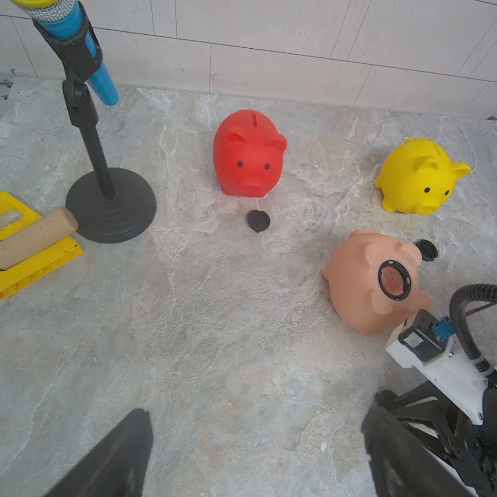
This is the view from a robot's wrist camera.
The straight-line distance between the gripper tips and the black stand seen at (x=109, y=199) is 35.9 cm.
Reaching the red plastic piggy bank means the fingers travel 1.5 cm left, 4.4 cm up and 32.9 cm forward.
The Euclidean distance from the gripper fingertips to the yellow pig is 44.1 cm.
